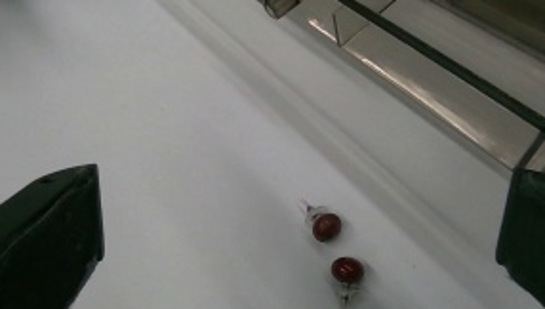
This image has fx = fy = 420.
Question: Along the viewing direction, how far away is the spot at [422, 285] (m)?
Answer: Approx. 0.143 meters

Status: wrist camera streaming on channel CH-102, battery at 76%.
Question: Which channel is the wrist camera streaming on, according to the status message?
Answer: The wrist camera is streaming on channel CH-102.

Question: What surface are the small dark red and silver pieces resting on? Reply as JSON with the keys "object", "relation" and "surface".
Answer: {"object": "small dark red and silver pieces", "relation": "on", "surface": "white surface"}

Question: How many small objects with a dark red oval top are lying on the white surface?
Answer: There are two of them.

Question: The tabletop at [168, 155] — depth (m)?
Answer: Approx. 0.190 meters

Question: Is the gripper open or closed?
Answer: The gripper is open.

